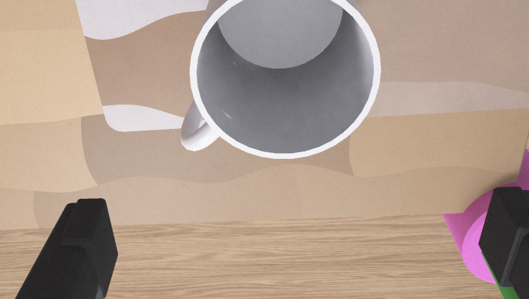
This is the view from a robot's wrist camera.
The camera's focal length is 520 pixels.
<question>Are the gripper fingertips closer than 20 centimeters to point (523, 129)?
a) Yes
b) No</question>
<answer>b</answer>
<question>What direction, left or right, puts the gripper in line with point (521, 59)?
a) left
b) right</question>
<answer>b</answer>
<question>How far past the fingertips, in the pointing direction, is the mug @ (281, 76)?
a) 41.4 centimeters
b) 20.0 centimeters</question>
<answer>b</answer>
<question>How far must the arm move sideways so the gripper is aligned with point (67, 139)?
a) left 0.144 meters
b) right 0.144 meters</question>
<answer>a</answer>
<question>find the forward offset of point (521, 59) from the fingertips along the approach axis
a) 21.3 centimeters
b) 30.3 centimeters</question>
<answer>a</answer>
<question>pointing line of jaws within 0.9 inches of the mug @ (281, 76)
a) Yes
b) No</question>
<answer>b</answer>
